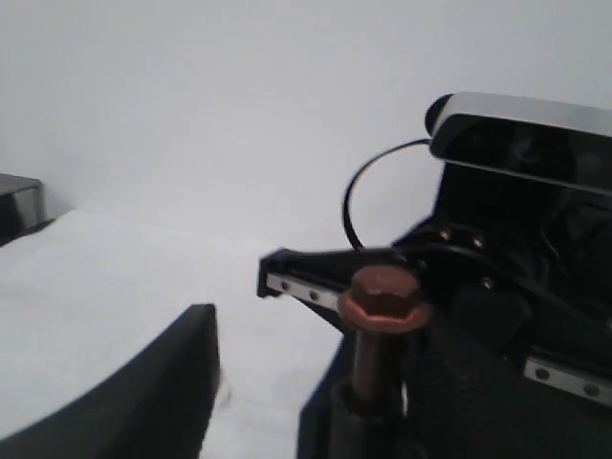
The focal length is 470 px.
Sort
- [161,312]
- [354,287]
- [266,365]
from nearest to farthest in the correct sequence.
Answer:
[354,287], [266,365], [161,312]

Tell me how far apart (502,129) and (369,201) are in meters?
0.502

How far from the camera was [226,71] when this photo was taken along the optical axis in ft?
2.162

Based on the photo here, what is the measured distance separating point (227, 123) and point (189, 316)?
60.4 cm

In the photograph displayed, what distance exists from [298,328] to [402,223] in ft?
0.760

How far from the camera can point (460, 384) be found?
0.262 ft

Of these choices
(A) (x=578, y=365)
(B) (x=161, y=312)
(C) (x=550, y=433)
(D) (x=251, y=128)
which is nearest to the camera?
(C) (x=550, y=433)

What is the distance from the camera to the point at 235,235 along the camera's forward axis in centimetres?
74.1

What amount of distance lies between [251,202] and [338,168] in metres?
0.148

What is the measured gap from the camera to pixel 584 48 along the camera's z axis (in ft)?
1.745

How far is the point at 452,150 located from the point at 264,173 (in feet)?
1.732

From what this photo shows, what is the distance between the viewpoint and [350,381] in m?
0.115

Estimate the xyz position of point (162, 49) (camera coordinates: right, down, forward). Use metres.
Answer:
(-0.205, -0.228, 0.675)

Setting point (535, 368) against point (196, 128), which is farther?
point (196, 128)

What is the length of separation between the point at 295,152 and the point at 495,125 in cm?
51.1

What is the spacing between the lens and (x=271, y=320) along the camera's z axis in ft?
1.777

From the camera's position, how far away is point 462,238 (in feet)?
0.596

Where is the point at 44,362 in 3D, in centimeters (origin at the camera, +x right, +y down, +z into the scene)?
(-24.7, 14.5, 44.9)

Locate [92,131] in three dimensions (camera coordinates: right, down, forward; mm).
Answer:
(-340, -124, 753)

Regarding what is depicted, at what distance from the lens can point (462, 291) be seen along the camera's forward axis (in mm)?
170

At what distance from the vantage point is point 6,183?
0.807m

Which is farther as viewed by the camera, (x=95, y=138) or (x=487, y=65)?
(x=95, y=138)

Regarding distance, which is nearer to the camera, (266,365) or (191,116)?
(266,365)
